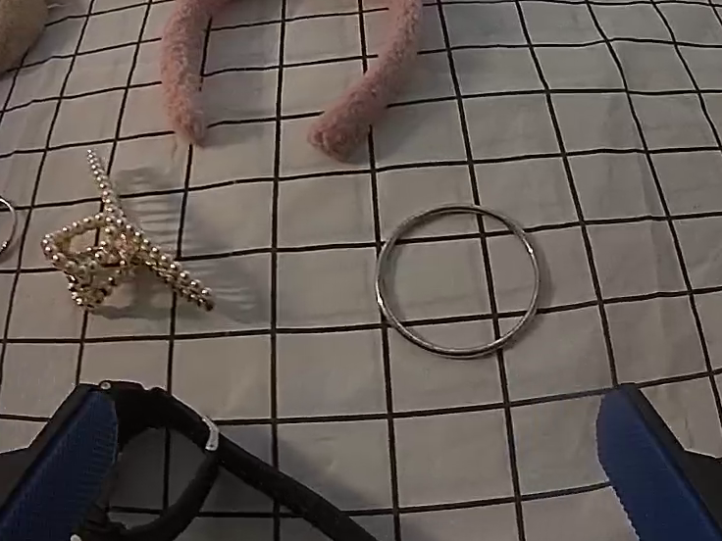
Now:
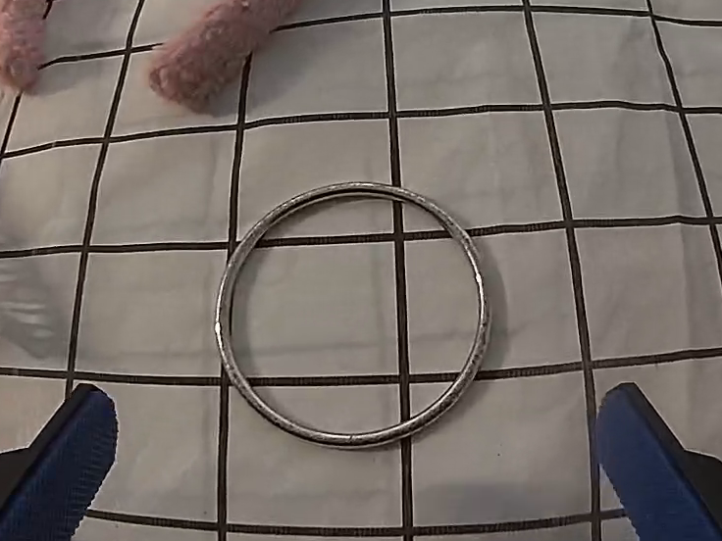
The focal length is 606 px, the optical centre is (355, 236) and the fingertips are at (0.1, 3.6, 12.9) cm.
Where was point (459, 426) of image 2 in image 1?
[529, 340]
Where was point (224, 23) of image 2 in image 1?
[361, 103]
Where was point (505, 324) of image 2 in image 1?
[550, 282]
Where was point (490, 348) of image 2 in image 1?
[543, 296]
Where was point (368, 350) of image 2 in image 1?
[471, 299]
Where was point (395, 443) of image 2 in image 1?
[493, 352]
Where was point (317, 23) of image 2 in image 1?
[414, 102]
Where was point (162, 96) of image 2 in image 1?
[320, 150]
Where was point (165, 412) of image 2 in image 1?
[343, 348]
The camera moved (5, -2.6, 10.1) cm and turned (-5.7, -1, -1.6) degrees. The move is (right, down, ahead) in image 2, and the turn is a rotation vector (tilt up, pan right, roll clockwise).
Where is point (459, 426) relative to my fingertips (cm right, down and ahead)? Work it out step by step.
In image 1: (529, 340)
Lens distortion: small
With the camera's turn undone = (529, 340) rotated by (5.7, 1, 1.6) degrees = (536, 284)
Parallax in y = 284 − 426 = -142 px
Pixels from centre = 284 − 236 = 48 px
Depth = (focal length × move down − pixels from centre × move ahead) ÷ parallax = (606 × (-2.6) − 48 × 10.1) ÷ (-142) = (-1575.6 − 484.8) ÷ (-142) = -2060.4 ÷ (-142) = 14.5 cm
Right of the camera ≈ 2.6 cm
Down from the camera ≈ 4.8 cm
Offset = (right, down, depth) − fingertips = (2.6, 4.8, 14.5) − (0.1, 3.6, 12.9) = (2.5, 1.2, 1.6) cm
Between the fingers? maybe
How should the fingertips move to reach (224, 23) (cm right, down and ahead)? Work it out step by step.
In image 1: (361, 103)
Lens distortion: significant, but it mostly cancels in the depth
With the camera's turn undone = (361, 103) rotated by (5.7, 1, 1.6) degrees = (377, 38)
Parallax in x = 377 − 224 = 153 px
Pixels from centre = 377 − 355 = 22 px
Depth = (focal length × move right − pixels from centre × move ahead) ÷ parallax = (606 × 5 − 22 × 10.1) ÷ 153 = (3030 − 222.2) ÷ 153 = 2807.8 ÷ 153 = 18.4 cm
Right of the camera ≈ -4.3 cm
Down from the camera ≈ -6.9 cm
Offset = (right, down, depth) − fingertips = (-4.3, -6.9, 18.4) − (0.1, 3.6, 12.9) = (-4.4, -10.5, 5.5) cm
Between the fingers? no
